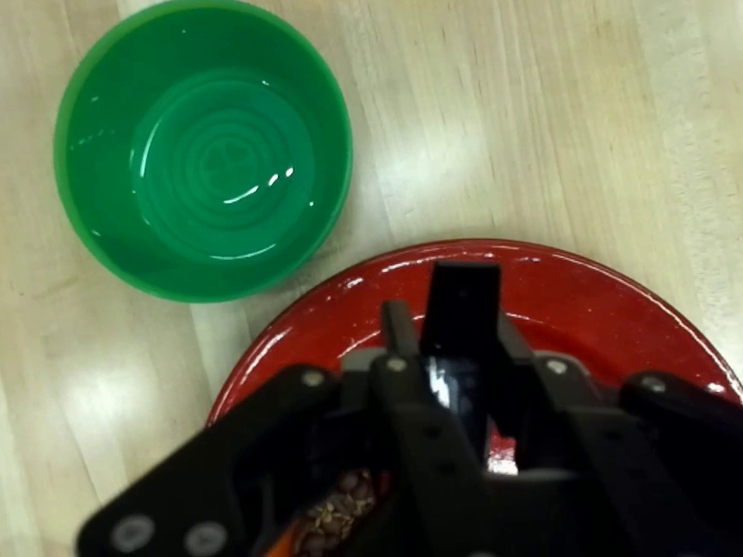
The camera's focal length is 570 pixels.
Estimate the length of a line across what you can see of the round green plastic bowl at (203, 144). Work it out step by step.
Real size ≈ 12.2 cm
Edges: (54, 150), (351, 150)
Size in pixels = 351 - 54 = 297 px
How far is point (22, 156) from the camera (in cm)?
29.2
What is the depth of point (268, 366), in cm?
25.9
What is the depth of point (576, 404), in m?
0.11
